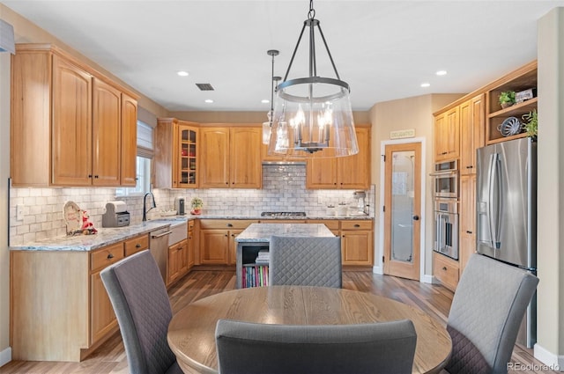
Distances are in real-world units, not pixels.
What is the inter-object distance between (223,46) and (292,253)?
209cm

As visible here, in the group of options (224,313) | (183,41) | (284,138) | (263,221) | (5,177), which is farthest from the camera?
(263,221)

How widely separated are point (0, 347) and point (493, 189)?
419 centimetres

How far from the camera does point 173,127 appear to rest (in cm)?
543

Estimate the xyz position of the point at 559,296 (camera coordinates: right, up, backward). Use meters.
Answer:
(1.99, -0.78, -2.46)

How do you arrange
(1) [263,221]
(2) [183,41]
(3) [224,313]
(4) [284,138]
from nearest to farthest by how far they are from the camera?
(3) [224,313] → (4) [284,138] → (2) [183,41] → (1) [263,221]

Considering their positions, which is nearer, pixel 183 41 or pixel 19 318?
pixel 19 318

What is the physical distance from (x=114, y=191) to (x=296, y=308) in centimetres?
327

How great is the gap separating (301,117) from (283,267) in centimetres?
103

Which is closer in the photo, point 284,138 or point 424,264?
point 284,138

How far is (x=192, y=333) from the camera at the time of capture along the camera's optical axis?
130 cm

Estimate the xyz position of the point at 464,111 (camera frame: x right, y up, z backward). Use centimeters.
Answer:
(212, 88, -398)

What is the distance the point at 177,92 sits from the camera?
483 centimetres

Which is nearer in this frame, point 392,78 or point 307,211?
point 392,78

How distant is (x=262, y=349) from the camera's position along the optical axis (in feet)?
2.39

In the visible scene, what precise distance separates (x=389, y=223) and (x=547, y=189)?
2732 mm

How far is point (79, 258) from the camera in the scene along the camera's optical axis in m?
2.54

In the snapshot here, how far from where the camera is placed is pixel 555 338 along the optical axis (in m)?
2.48

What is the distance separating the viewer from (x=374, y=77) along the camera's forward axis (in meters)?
4.12

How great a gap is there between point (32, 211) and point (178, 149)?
2914mm

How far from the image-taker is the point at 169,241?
434cm

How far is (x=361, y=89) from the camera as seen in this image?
182 inches

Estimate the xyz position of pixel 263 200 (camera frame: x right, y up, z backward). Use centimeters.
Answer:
(-32, -23, -603)
